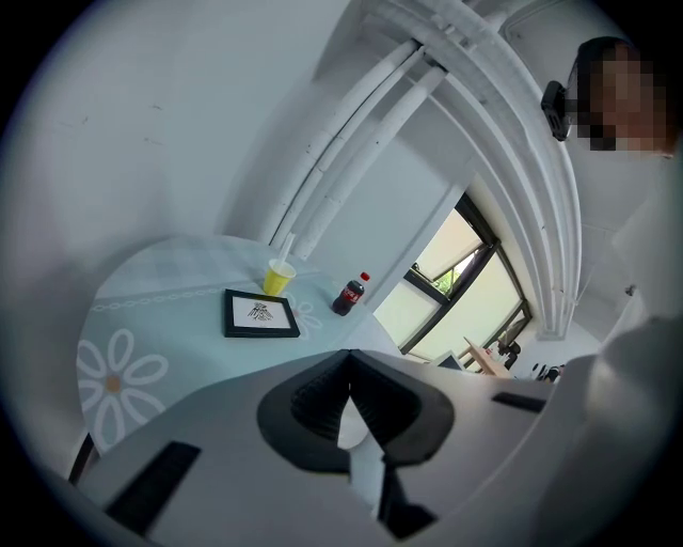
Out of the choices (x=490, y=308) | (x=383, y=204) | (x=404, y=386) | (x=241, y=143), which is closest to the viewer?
(x=404, y=386)

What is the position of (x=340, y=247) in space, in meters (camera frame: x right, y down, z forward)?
(-0.015, -0.149, 0.932)

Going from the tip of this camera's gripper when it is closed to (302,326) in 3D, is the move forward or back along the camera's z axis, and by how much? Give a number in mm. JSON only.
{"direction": "forward", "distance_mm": 265}

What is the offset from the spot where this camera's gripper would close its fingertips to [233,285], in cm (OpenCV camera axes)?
(-26.5, -2.4, 22.4)

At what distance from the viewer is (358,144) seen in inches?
22.54

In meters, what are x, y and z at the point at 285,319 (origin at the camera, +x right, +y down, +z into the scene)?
(-0.130, 0.105, 0.343)

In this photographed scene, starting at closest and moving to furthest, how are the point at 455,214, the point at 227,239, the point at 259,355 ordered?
the point at 259,355 → the point at 227,239 → the point at 455,214

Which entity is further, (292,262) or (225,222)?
(225,222)

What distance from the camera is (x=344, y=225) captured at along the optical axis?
0.884 metres

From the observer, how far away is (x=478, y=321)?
1.838 m

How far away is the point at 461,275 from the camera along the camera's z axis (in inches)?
60.34

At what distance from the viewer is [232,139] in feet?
1.468

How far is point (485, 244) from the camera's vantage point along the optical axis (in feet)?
4.505

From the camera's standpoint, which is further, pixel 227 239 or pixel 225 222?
pixel 225 222

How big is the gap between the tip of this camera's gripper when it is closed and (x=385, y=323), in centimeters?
166.3

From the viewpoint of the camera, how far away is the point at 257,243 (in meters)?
0.586

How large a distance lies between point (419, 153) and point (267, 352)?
1.128 metres

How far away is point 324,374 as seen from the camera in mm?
76

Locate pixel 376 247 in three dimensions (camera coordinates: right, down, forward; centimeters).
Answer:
(19.7, -15.5, 95.8)

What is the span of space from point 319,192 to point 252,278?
0.454 meters

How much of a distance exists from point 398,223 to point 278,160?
0.742 m

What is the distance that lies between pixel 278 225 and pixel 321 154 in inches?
13.85

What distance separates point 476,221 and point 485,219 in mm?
125

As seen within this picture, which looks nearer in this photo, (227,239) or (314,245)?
(227,239)

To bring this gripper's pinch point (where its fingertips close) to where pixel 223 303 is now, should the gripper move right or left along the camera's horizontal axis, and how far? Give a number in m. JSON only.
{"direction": "left", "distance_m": 0.250}

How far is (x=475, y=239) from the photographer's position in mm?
1445

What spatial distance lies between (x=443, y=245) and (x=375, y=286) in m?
0.995
